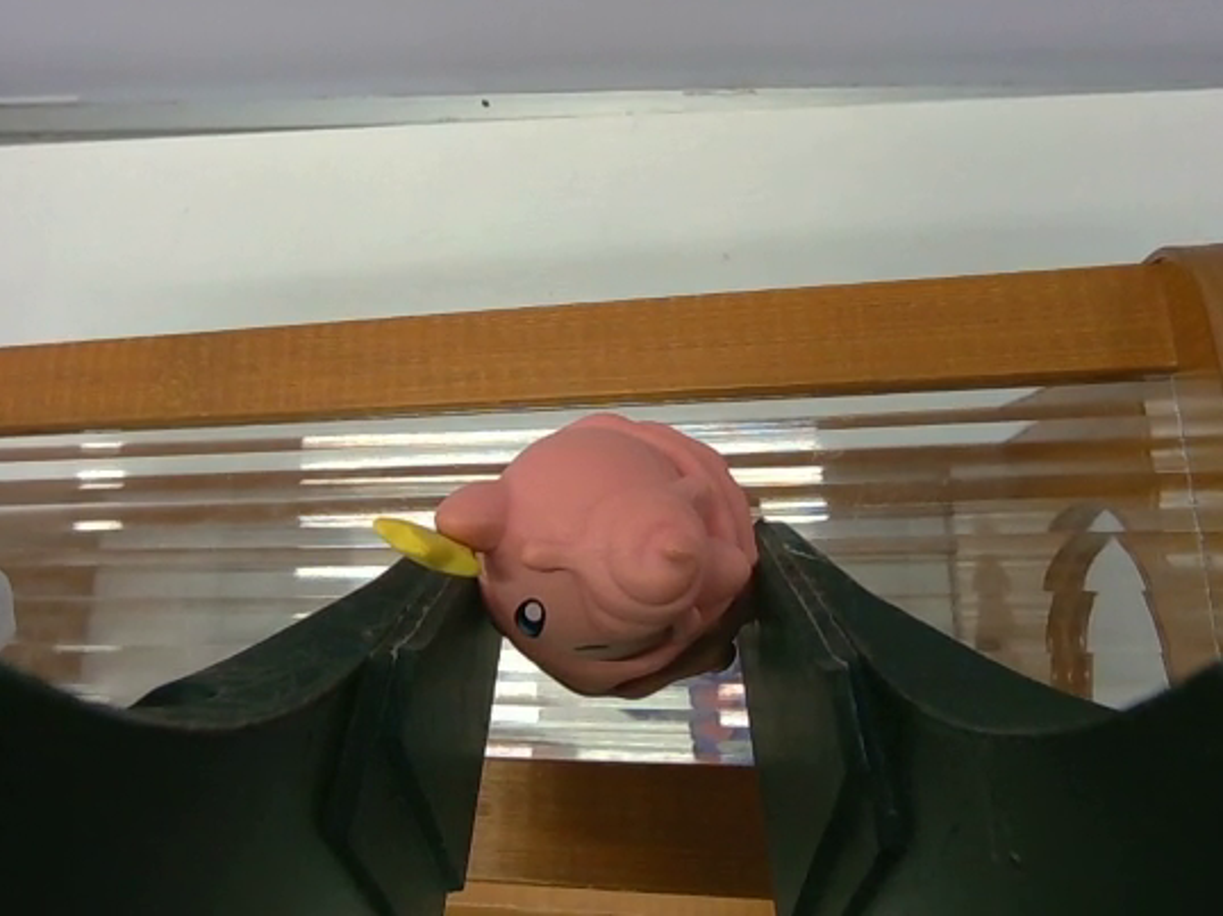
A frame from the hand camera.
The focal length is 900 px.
1. What's the z-distance of the pink round-headed toy from the camera?
(a) 21.8 centimetres
(b) 4.9 centimetres
(c) 10.3 centimetres
c
2. Determine the physical width of the pink round-headed toy.
(a) 3.6 centimetres
(b) 6.3 centimetres
(c) 2.1 centimetres
(d) 11.0 centimetres
a
